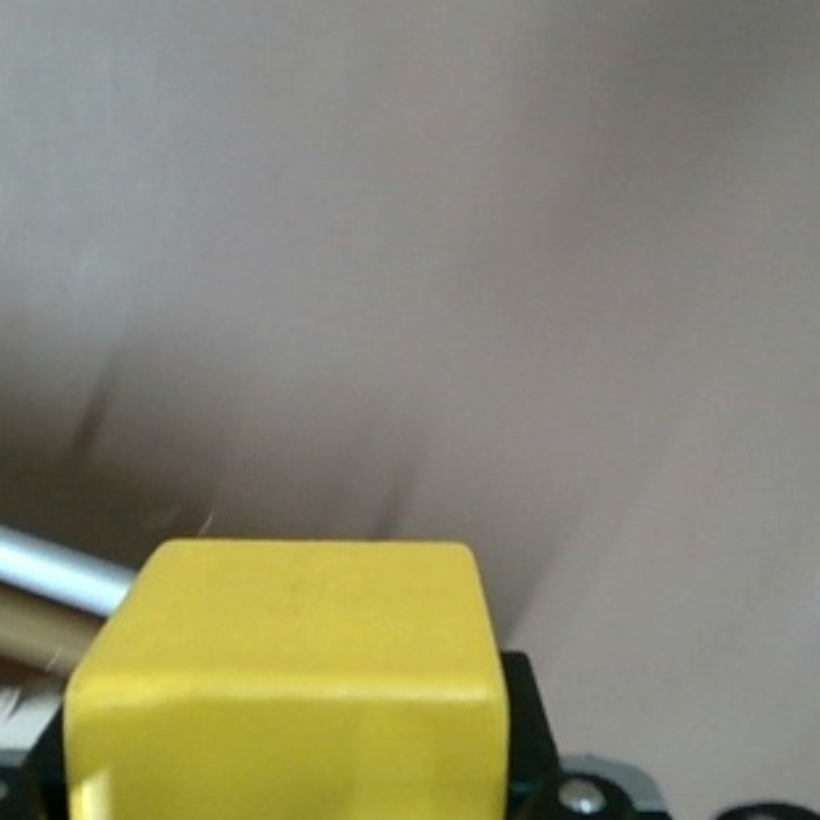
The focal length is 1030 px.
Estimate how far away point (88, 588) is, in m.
0.40
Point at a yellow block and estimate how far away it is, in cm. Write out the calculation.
Location: (287, 712)
Opposite edges: (67, 752), (503, 752)
Apparent size = 503 - 67 = 436 px
Physical size ≈ 5.3 cm
Distance = focal length · physical size / apparent size = 1030 · 5.3 / 436 = 12.5 cm
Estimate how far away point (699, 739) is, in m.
0.62
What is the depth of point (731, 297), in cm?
53.5
